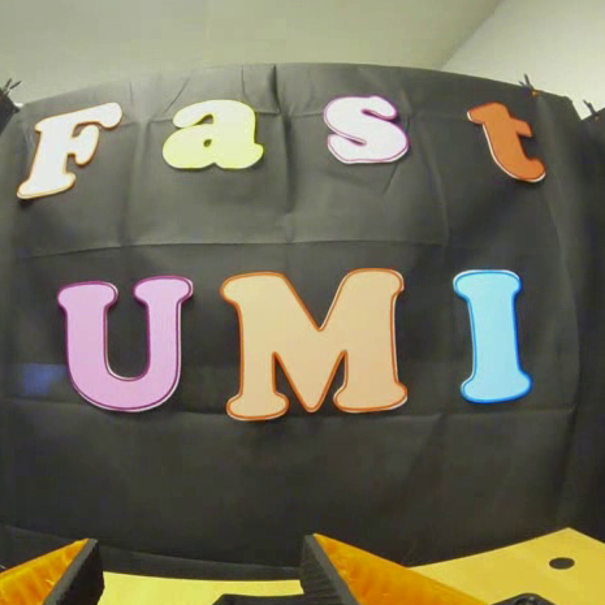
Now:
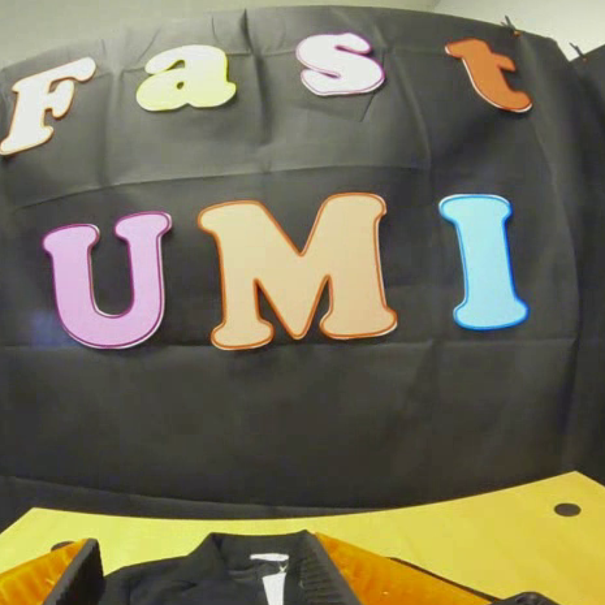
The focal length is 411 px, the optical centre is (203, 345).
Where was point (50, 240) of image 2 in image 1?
[65, 295]
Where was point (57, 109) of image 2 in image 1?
[81, 156]
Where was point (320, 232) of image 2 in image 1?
[339, 307]
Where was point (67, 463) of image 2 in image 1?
[69, 519]
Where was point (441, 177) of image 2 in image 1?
[457, 252]
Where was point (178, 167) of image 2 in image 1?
[202, 230]
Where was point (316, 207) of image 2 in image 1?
[337, 282]
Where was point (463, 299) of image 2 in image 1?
[471, 374]
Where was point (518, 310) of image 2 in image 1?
[522, 383]
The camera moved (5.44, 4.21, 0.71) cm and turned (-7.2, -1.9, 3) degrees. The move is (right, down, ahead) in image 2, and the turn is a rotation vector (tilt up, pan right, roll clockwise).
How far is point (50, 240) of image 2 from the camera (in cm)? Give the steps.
In image 1: (65, 295)
Lens distortion: too large to triangulate
Depth by eye ≈ 79.5 cm
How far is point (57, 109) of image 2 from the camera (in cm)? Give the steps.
In image 1: (81, 156)
Lens distortion: too large to triangulate
Depth by eye ≈ 78.1 cm
